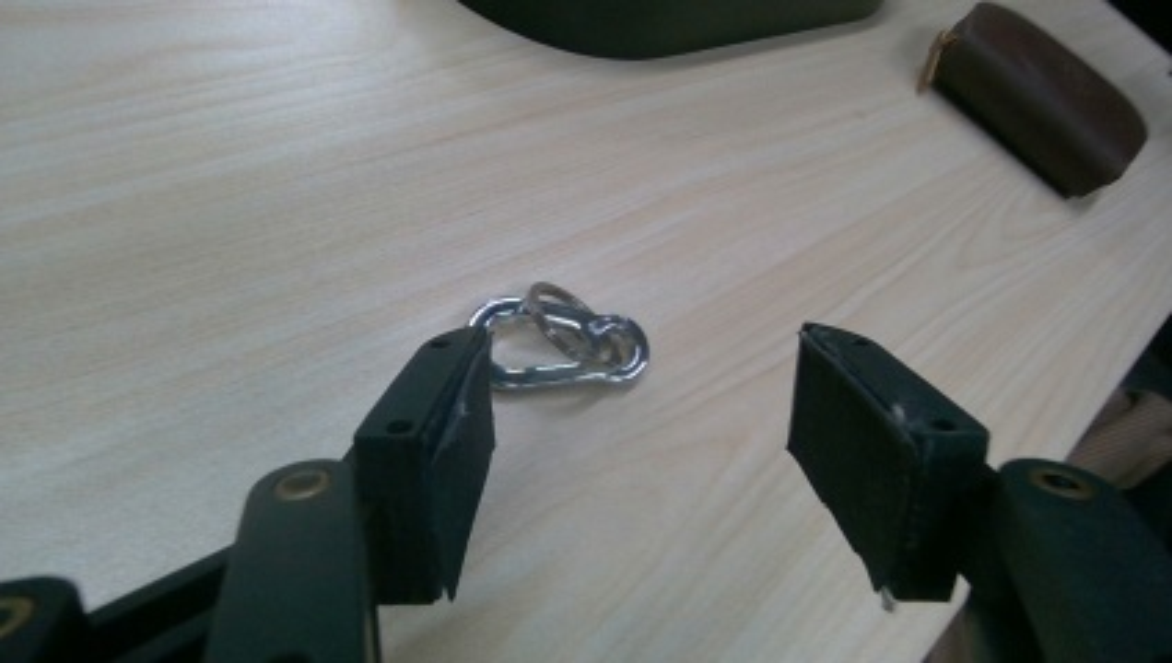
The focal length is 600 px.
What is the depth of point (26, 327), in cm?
12.1
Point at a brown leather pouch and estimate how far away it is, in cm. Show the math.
Pixel: (1002, 70)
Opposite edges: (946, 31), (1124, 167)
Apparent span = sqrt((1124 - 946)^2 + (167 - 31)^2) = 224 px
True span: about 10.2 cm
Depth = focal length * true span / apparent span = 600 * 10.2 / 224 = 27.3 cm
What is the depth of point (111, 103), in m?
0.15
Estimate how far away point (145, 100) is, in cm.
15.5
